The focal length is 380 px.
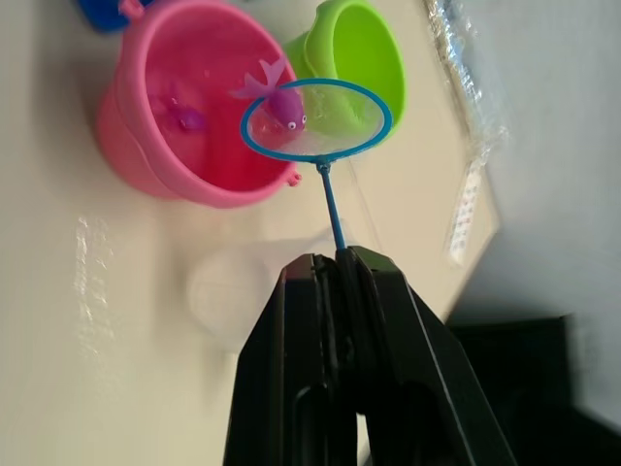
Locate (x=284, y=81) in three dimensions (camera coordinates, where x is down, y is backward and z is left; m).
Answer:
(-0.089, -0.228, 0.014)

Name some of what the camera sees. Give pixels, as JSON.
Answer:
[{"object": "net", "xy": [315, 118]}]

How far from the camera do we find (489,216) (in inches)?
28.90

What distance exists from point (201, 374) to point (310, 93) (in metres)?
0.212

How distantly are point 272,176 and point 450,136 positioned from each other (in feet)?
1.536

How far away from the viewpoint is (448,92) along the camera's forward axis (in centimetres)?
60.5

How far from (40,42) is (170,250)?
144 millimetres

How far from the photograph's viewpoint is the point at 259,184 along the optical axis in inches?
9.12

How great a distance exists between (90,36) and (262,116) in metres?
0.125

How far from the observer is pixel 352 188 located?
418mm

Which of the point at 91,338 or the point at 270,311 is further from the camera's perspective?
the point at 91,338

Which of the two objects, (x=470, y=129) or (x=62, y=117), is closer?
(x=62, y=117)

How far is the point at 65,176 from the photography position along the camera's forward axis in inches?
8.76

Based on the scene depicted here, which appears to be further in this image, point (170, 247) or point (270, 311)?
point (170, 247)

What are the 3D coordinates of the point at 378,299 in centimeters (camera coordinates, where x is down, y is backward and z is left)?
(1.2, -6.7, -1.2)

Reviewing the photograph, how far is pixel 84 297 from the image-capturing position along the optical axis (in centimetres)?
23.0

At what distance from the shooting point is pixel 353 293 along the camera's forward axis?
2.81 inches

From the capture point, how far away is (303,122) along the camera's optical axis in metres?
0.202
